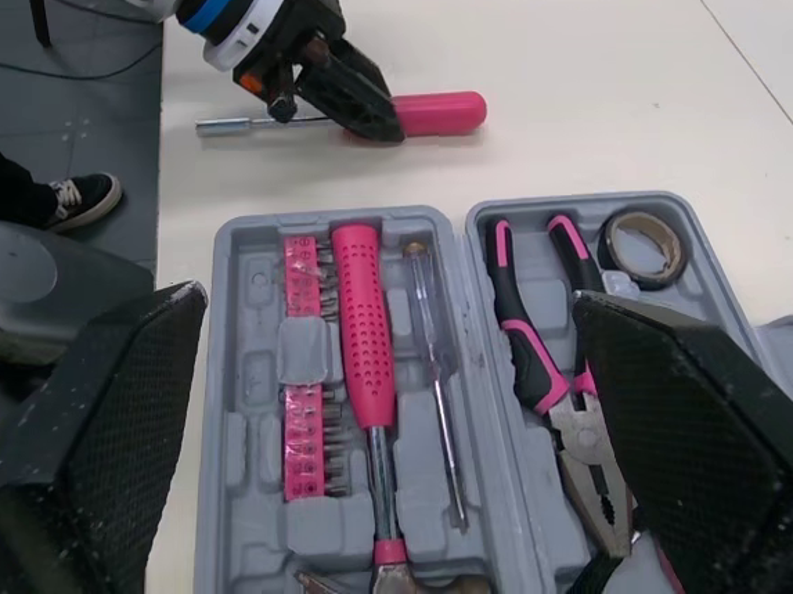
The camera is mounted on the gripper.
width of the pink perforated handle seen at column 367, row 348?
about 2.1 cm
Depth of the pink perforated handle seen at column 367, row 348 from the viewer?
about 24.4 cm
